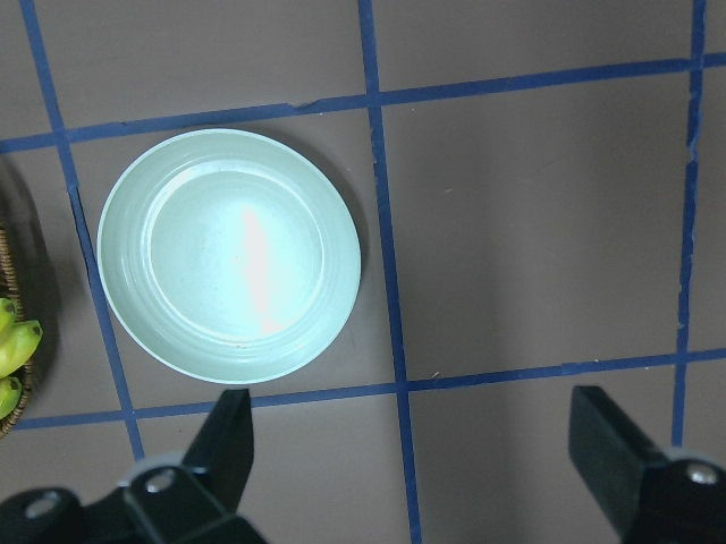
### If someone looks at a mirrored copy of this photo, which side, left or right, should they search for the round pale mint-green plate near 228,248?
Right

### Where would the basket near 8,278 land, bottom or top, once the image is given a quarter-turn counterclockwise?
Bottom

